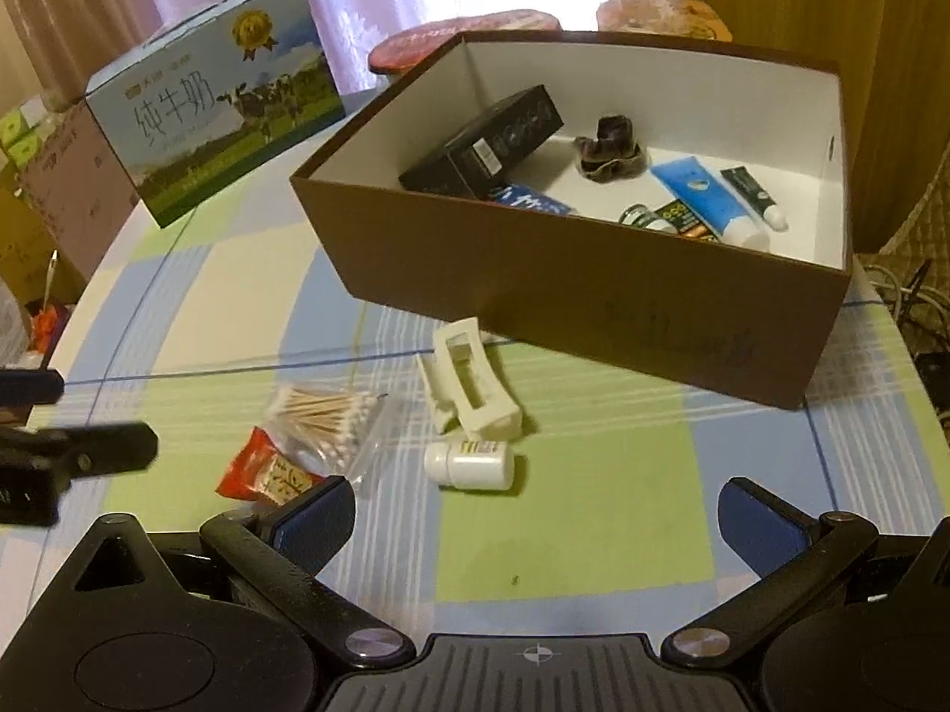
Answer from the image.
Input: Direction check: does moving the red snack packet to the brown box located at (576, 288) mean going left or right in the image? Answer in JSON.
Output: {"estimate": "right"}
Input: Is the red snack packet to the right of the small white bottle or to the left of it, in the image? Answer in JSON.
Output: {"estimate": "left"}
Input: Is the 1.7 cm opening of the gripper too small for the small white bottle? Answer in JSON.
Output: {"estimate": true}
Input: From what you can see on screen, is the small white bottle up or down from the brown box located at (576, 288)? Answer in JSON.
Output: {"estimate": "down"}
Input: To get the brown box located at (576, 288) onto the red snack packet, is the required image direction down or up? Answer in JSON.
Output: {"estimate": "down"}
